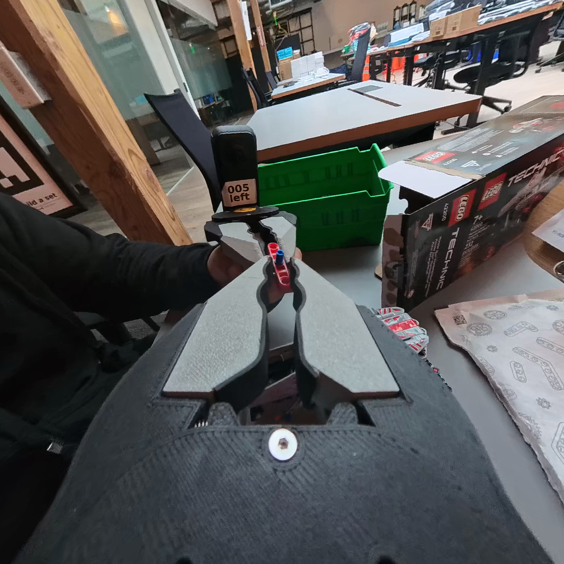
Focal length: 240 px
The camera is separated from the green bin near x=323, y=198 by 34.6 centimeters.
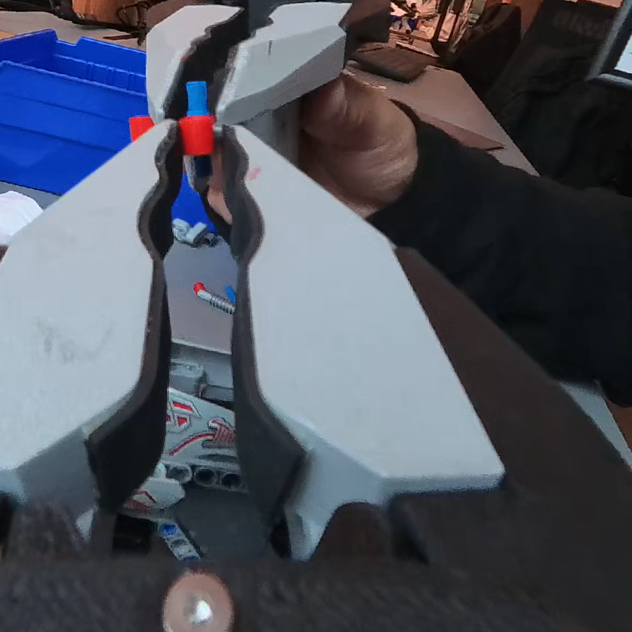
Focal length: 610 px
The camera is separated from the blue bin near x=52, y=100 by 41.0 centimeters.
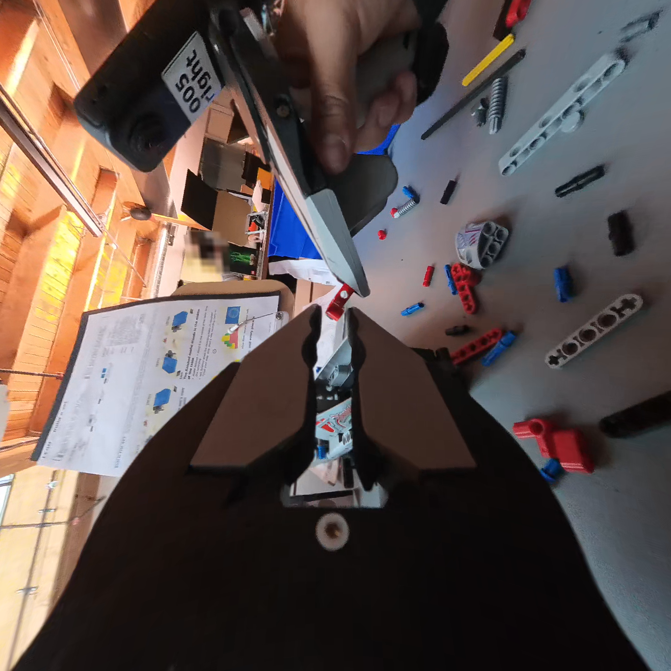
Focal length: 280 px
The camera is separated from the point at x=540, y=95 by 15.1 centimeters.
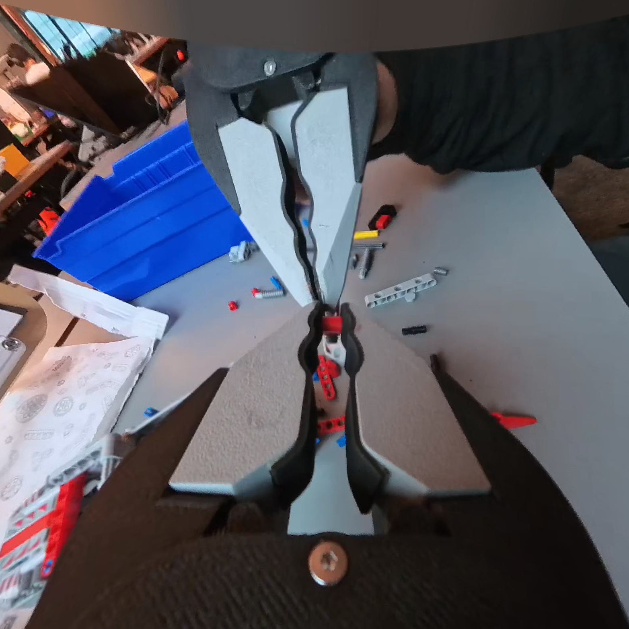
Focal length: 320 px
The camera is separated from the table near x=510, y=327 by 19.7 centimeters.
